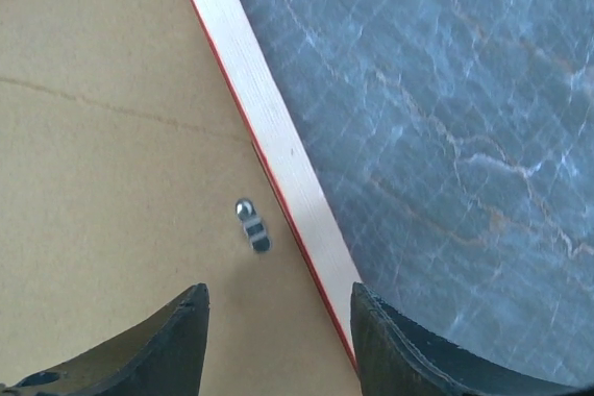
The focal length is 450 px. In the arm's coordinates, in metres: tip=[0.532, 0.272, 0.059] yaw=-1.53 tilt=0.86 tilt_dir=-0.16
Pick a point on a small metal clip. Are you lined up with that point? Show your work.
Small metal clip: at (246, 213)
Spot straight below the gripper: (259, 279)
Gap right in the picture ≈ -0.005 m
Gap up in the picture ≈ 0.027 m
Picture right, in the arm's axes = (cos(yaw), sin(yaw)) = (cos(-1.53), sin(-1.53)) = (0.041, -0.999)
Picture up, in the arm's axes = (-sin(yaw), cos(yaw)) = (0.999, 0.041)
Move = gap right × picture right + gap up × picture up = -0.005 × (0.041, -0.999) + 0.027 × (0.999, 0.041) = (0.027, 0.006) m
Goal = tip + move = (0.532, 0.272) + (0.027, 0.006) = (0.559, 0.278) m
Distance to move = √(0.027² + 0.006²) = 0.028 m
Lined up (within 0.02 m)? 0.028 ≥ 0.02, so no
